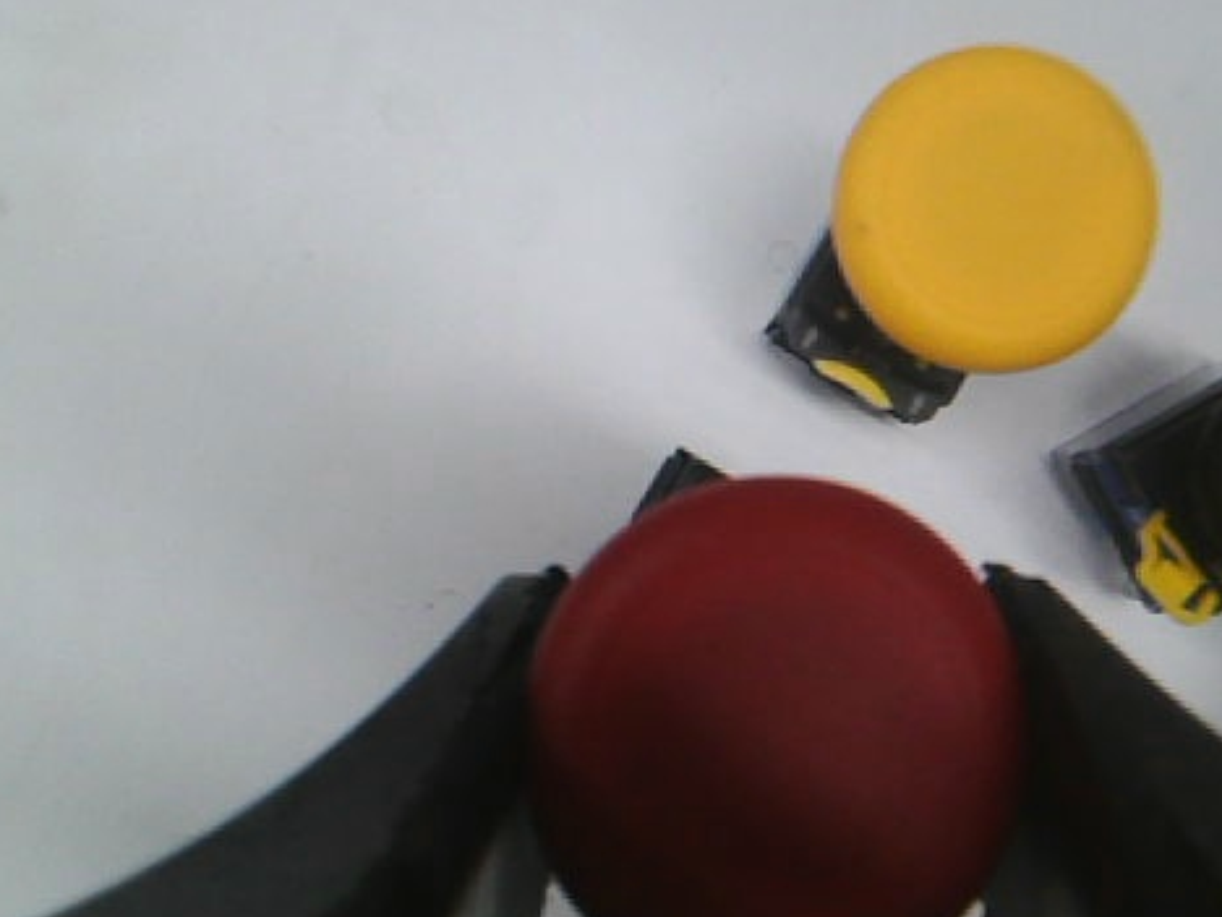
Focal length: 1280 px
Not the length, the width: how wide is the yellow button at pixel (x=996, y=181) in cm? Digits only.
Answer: 3.8
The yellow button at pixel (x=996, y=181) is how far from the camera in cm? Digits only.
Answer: 14.9
